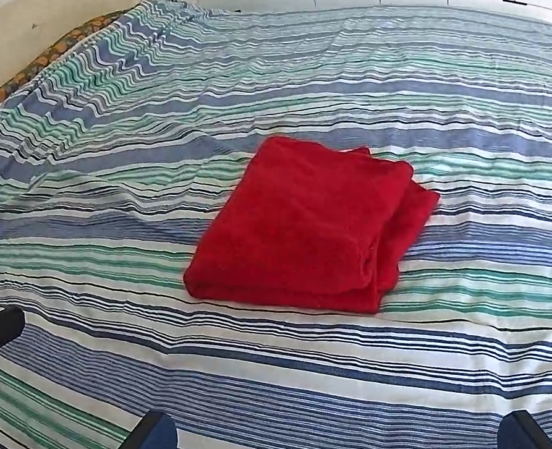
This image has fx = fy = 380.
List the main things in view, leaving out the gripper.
folded red cloth, striped bedsheet
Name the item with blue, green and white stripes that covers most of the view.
a striped sheet
Order the spot at <65, 422> and the spot at <432, 27> by distance to the camera: which is closest?
spot at <65, 422>
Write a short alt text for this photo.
A folded red cloth lies on a striped sheet.
What's the z-distance of the spot at <47, 85> from the camera (mm)? Roughly is fine.
882
